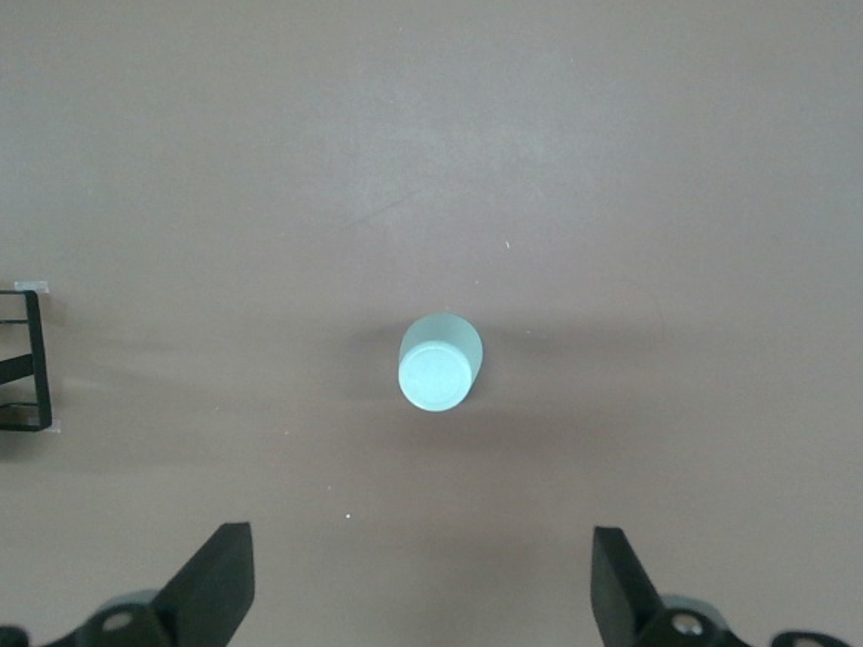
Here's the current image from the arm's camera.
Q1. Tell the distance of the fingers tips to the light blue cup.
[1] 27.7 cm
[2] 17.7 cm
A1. 1

